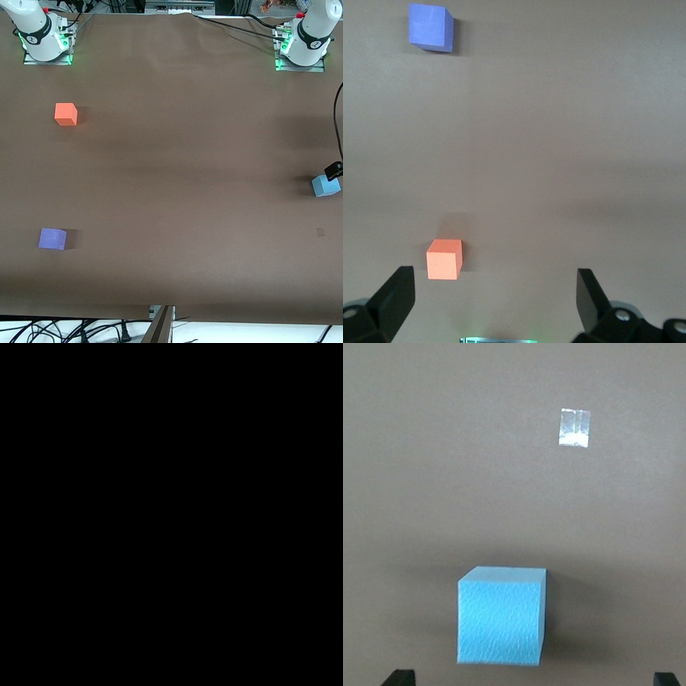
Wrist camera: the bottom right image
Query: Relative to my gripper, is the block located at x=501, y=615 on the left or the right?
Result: Left!
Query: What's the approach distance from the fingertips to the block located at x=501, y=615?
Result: 0.118 m along the approach axis.
